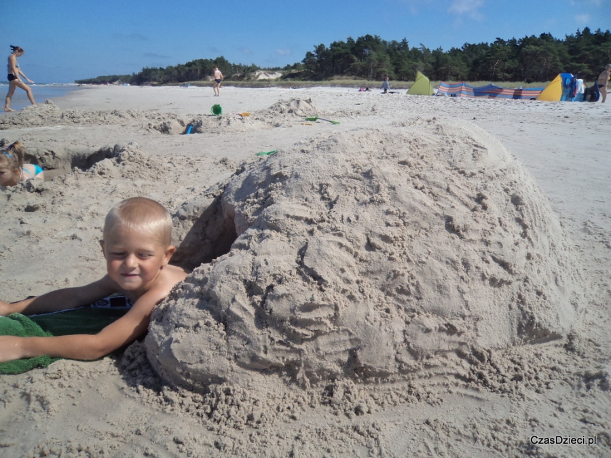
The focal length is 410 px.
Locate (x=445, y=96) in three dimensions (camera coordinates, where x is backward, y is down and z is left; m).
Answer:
(-16.61, -5.45, -5.71)

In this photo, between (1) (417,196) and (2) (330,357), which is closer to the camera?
(2) (330,357)

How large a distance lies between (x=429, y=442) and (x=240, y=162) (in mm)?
4574

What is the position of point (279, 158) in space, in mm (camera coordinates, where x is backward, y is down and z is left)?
(-2432, -423, 157)

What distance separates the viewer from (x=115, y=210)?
1936 millimetres

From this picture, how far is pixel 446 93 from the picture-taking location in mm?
17156

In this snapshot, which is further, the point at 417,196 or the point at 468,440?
the point at 417,196

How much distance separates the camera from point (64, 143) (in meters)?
6.62

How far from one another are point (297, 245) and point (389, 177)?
1.95 ft

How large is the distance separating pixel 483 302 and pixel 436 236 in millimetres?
361

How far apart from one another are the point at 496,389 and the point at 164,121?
26.9ft

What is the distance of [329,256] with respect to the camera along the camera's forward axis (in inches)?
68.9

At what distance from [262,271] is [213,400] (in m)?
0.55

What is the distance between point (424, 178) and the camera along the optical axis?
206 cm

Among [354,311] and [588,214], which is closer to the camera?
[354,311]

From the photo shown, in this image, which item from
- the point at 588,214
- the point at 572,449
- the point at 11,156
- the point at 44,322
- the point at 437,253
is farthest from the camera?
the point at 11,156

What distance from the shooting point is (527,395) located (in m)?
1.71

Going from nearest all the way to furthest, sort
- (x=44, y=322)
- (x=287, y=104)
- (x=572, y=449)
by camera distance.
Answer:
(x=572, y=449)
(x=44, y=322)
(x=287, y=104)

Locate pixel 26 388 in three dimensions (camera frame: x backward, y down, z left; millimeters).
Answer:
(-1770, 696, 1219)

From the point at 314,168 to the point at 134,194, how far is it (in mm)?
3148

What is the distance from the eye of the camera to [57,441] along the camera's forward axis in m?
1.52

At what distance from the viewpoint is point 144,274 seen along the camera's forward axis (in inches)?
78.4

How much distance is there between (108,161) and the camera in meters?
5.10
